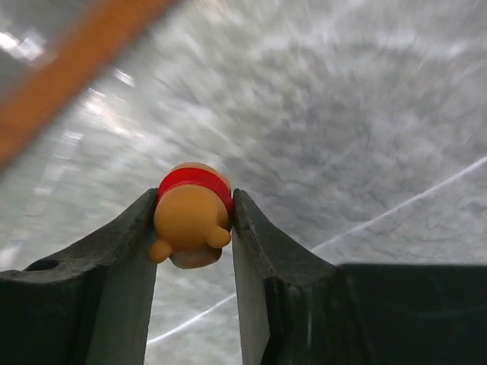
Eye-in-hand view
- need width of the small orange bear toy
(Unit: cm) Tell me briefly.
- I'd put it at 2.6 centimeters.
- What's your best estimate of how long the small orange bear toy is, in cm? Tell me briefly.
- I'd put the small orange bear toy at 3.7 centimeters.
